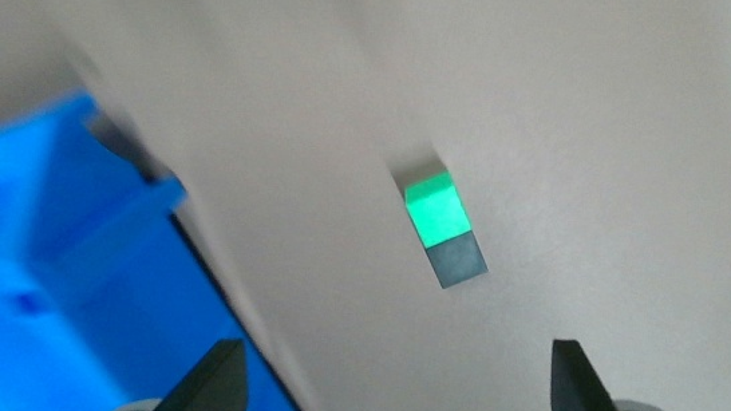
gripper lateral delta to the blue bin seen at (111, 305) ... Left: 15.2 cm
fingertip plane to the blue bin ... 9.6 cm
